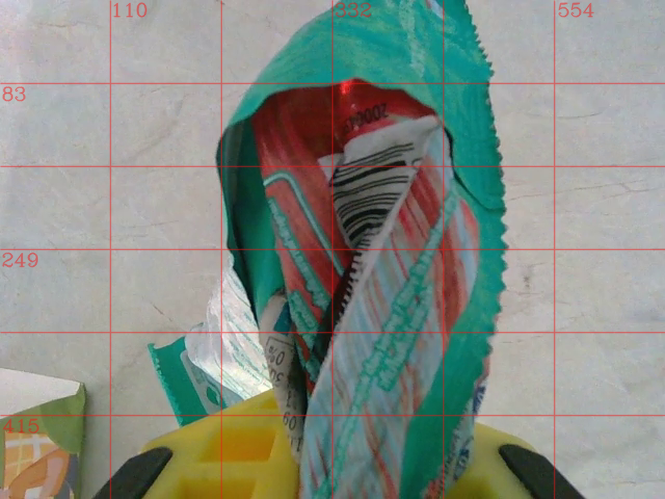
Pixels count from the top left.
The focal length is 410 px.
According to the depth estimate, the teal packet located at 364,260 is 0.057 m from the camera.
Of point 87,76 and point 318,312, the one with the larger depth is point 87,76.
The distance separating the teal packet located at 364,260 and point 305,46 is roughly 0.039 m.
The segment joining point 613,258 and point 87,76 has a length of 0.351 m.
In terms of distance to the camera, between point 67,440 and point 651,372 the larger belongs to point 67,440.
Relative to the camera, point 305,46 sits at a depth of 0.069 m.
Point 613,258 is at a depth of 0.192 m.
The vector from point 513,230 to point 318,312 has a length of 0.175 m.
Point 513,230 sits 0.205 m from the camera.
